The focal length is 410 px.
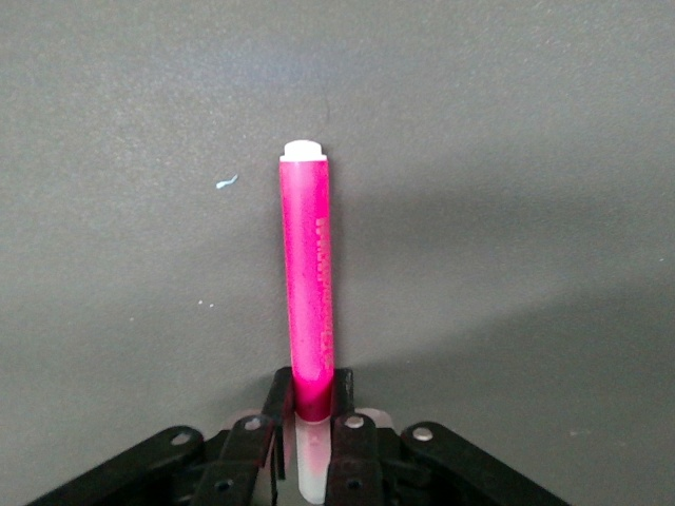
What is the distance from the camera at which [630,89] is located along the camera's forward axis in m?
0.136

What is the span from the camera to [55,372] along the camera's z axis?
159 millimetres

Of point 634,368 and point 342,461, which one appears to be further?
point 634,368

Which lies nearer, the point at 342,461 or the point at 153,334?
the point at 342,461

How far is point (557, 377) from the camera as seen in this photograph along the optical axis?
15.8 cm

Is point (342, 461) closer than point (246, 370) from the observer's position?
Yes

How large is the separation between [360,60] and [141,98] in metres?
0.075

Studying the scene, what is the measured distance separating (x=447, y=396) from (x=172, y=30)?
164 mm

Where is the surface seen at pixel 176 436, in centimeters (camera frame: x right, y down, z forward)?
(-4.4, 4.9, 11.0)

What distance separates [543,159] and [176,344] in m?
0.150

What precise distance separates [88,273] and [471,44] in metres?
0.157

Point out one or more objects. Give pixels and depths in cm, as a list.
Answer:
- marker (307, 275): 13.3 cm

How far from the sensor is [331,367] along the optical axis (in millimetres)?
147

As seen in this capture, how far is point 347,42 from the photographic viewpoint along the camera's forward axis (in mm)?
133

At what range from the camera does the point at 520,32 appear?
0.132 m

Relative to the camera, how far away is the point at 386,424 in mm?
139

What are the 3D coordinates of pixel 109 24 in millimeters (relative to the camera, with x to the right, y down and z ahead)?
(-76, -76, 133)

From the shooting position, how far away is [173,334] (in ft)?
0.510
